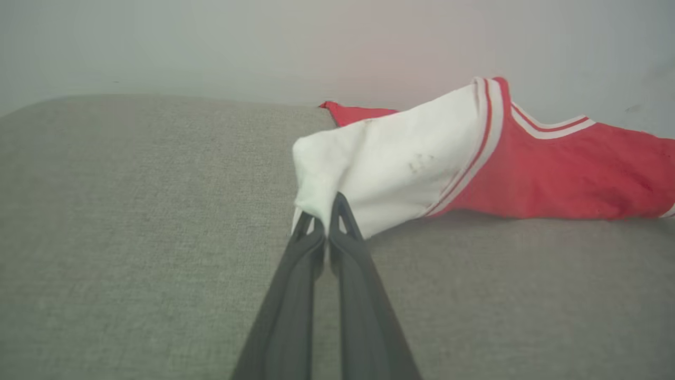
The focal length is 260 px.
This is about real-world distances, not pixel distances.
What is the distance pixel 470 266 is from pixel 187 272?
191 millimetres

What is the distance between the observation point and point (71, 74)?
1.428ft

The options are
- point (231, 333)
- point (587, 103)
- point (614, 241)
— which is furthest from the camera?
point (587, 103)

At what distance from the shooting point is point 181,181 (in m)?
0.207

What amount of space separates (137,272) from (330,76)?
0.421 m

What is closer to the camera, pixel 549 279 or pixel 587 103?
pixel 549 279

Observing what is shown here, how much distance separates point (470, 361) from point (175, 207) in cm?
21.6

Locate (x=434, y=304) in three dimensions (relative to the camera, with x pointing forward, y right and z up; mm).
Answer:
(161, 63, -77)

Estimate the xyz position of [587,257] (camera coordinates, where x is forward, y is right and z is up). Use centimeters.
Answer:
(20.7, 21.4, -6.3)

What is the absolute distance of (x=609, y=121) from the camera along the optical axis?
0.573 metres

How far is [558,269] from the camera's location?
0.194 meters

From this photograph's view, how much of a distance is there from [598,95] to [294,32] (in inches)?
25.68

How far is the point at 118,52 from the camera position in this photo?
1.375 feet

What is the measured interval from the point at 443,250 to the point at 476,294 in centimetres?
3.6

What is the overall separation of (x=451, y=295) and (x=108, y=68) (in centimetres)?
61.2

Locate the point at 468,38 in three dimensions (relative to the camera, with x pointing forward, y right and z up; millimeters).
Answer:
(440, 233, 252)

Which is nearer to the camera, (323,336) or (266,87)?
(323,336)

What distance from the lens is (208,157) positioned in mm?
234

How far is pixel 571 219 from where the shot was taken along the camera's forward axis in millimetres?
239

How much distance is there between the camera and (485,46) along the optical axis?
17.73 inches

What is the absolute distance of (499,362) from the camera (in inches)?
5.61

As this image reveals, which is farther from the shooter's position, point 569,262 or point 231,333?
point 569,262

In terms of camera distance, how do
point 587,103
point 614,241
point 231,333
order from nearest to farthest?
point 231,333, point 614,241, point 587,103
